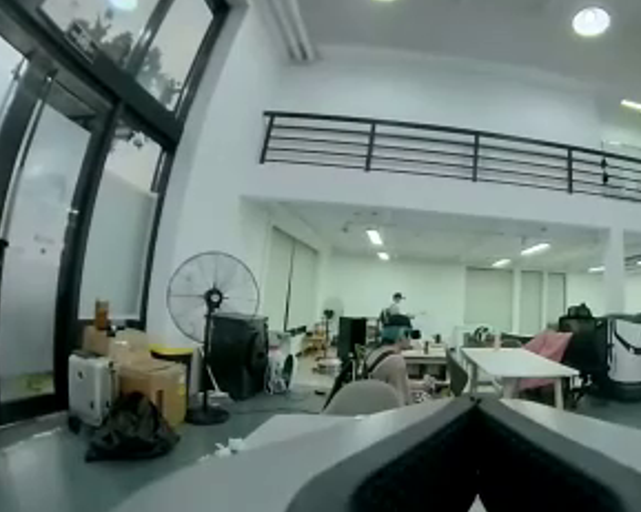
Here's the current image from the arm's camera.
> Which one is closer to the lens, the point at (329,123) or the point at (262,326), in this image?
The point at (262,326).
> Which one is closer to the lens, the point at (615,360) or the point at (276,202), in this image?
The point at (615,360).
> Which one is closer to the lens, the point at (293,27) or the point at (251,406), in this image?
The point at (251,406).
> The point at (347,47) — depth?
15.4 feet.
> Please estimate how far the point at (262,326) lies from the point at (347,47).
13.2 feet.
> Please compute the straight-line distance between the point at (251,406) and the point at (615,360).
12.5 feet.
